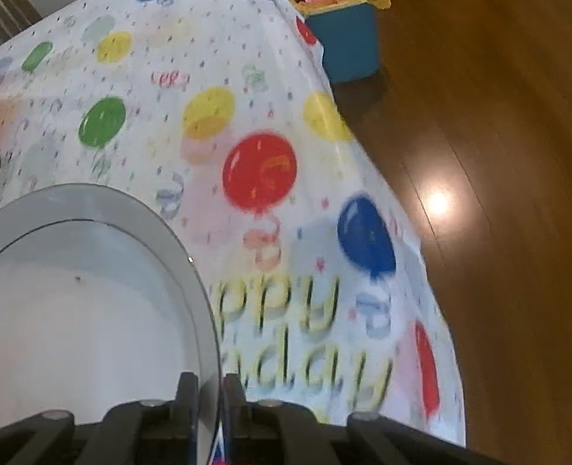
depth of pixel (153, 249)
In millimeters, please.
169 millimeters
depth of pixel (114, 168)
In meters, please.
0.29 meters
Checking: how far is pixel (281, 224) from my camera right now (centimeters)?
23 centimeters
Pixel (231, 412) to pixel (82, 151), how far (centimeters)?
27 centimeters
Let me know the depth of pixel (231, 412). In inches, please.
4 inches
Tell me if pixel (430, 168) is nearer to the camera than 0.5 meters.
No
